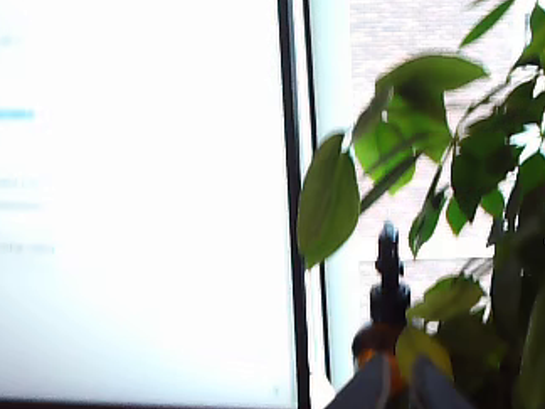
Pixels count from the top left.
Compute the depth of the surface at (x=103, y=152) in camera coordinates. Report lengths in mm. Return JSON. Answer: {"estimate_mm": 434}
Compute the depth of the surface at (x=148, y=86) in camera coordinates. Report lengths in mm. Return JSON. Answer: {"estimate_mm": 416}
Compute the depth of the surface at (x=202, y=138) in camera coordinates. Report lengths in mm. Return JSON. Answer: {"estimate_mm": 418}
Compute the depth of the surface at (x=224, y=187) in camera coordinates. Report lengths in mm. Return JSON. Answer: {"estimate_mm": 424}
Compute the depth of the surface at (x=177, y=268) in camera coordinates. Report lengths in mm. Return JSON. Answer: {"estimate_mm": 447}
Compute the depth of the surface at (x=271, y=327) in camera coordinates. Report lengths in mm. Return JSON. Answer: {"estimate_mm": 446}
